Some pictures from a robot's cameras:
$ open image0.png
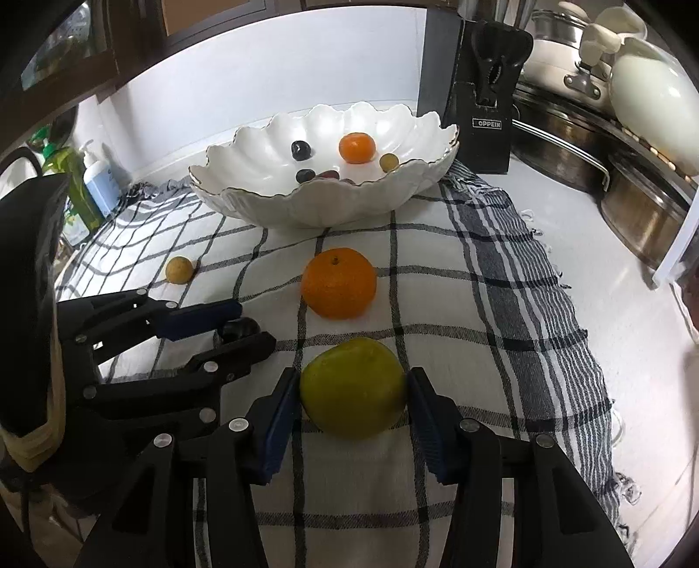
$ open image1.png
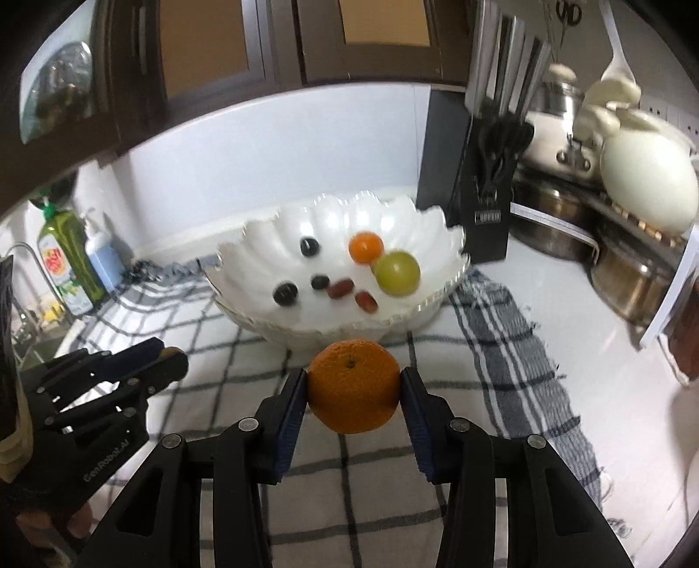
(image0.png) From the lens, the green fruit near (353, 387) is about 10 cm away.
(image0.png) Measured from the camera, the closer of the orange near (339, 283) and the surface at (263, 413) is the surface at (263, 413).
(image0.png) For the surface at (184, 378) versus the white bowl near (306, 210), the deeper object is the white bowl near (306, 210).
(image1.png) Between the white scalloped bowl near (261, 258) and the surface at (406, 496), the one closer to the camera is the surface at (406, 496).
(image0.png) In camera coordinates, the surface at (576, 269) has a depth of 18 cm.
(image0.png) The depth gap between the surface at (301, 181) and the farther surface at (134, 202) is 8 cm.
